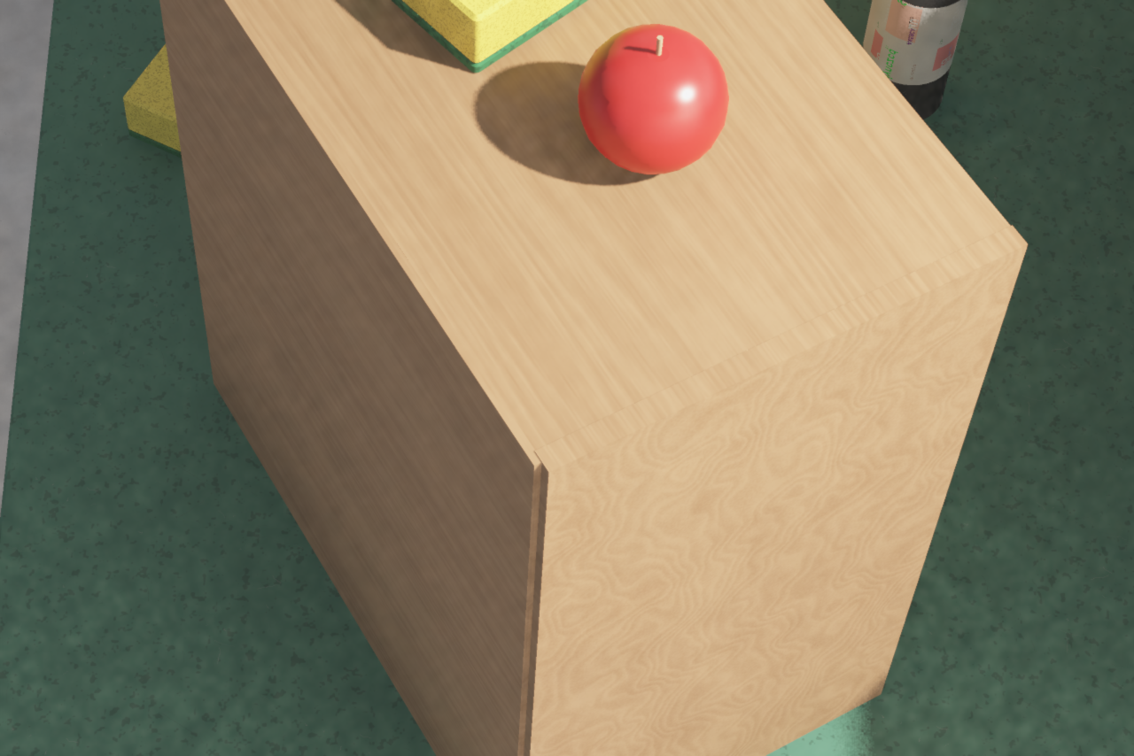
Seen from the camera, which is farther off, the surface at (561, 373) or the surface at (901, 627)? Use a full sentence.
Looking at the surface at (561, 373) and the surface at (901, 627), the one further back is the surface at (901, 627).
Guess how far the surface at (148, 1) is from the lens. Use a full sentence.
The z-distance from the camera to the surface at (148, 1) is 1.71 m.
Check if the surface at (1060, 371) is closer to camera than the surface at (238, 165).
no
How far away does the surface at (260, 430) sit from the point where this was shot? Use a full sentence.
Looking through the camera, the surface at (260, 430) is about 1.48 m away.
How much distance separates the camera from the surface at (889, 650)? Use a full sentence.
The distance from the camera to the surface at (889, 650) is 1.39 m.
